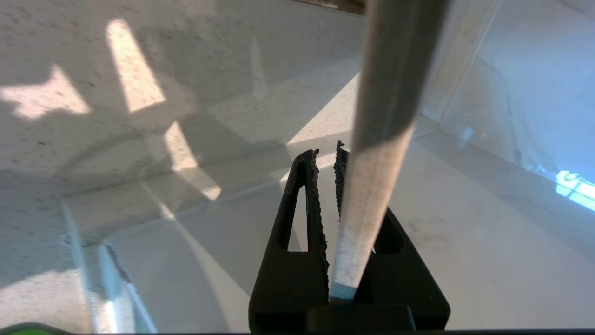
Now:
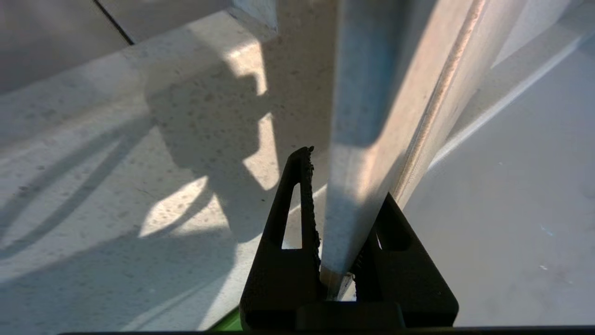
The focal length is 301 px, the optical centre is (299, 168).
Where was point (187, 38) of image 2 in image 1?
out of view
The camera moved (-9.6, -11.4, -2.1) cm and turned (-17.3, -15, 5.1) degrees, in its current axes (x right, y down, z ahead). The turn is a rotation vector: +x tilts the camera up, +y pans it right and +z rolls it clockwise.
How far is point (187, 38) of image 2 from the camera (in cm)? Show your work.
Same point in image 1: out of view, so can't triangulate
Estimated depth: about 13.9 cm
